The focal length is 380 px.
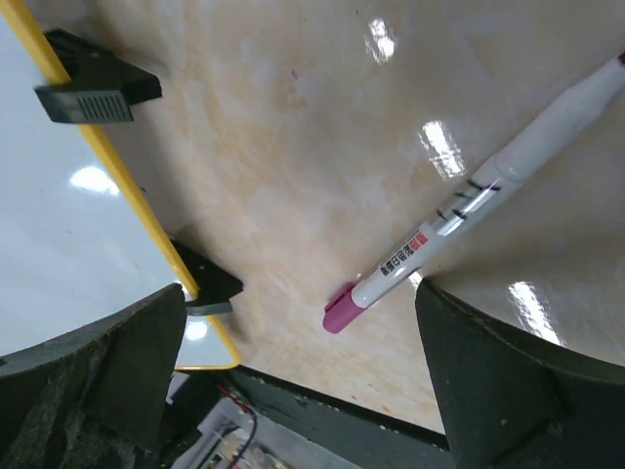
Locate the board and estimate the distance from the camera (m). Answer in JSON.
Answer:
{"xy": [88, 234], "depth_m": 0.206}

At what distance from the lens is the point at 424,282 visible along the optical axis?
14.4 cm

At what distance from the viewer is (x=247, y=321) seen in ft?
1.047

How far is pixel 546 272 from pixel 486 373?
0.128 ft

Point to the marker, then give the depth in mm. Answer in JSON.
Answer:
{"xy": [391, 272], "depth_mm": 143}

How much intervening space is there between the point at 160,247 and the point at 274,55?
0.448 ft

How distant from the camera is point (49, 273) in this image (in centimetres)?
23.9

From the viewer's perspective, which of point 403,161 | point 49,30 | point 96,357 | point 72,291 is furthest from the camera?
point 72,291

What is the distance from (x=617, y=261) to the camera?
0.315 feet

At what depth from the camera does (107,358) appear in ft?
0.293

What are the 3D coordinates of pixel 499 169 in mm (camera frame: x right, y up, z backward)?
(48, 18, -98)

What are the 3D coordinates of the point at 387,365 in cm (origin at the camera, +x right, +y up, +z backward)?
(4.2, -7.3, -21.7)

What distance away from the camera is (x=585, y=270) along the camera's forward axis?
0.103 metres

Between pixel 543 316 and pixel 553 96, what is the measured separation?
0.243 ft

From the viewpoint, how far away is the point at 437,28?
84 mm

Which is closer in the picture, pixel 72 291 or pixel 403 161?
pixel 403 161

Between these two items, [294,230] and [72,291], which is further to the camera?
[72,291]

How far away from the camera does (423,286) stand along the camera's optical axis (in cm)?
14.6

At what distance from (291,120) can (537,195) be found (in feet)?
0.257
